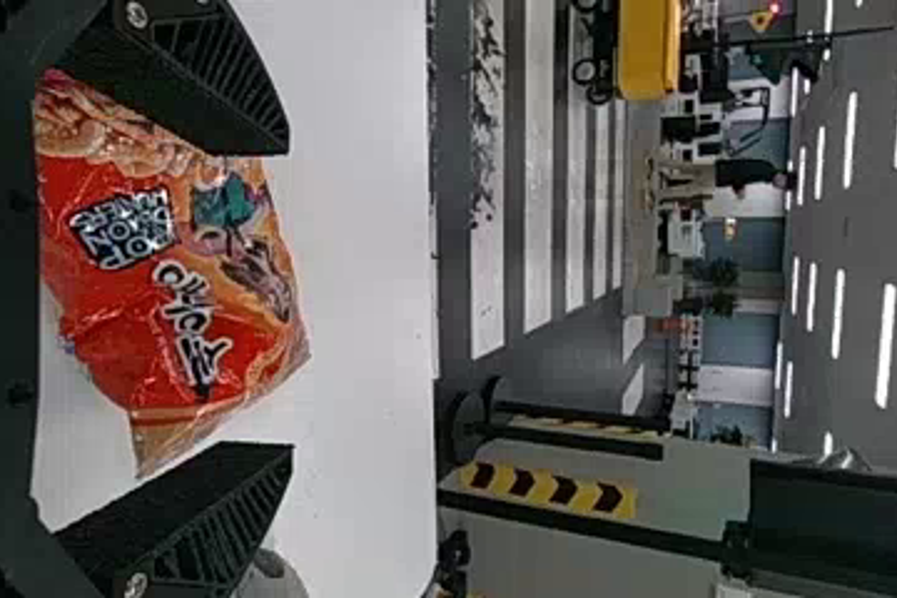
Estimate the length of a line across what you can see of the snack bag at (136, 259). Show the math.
Physical span ≈ 12.6 cm
Endpoints: (52, 286), (275, 217)
Apparent span = √((275 − 52)² + (286 − 217)²) = 233 px
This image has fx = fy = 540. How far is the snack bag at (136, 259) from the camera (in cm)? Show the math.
Depth = focal length × physical span / apparent span = 540 × 12.6 / 233 = 29.2 cm
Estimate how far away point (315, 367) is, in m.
0.466
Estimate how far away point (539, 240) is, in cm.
339.9
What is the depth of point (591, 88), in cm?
422.1
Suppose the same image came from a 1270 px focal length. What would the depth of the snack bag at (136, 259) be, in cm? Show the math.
Depth = focal length × physical span / apparent span = 1270 × 12.6 / 233 = 68.7 cm
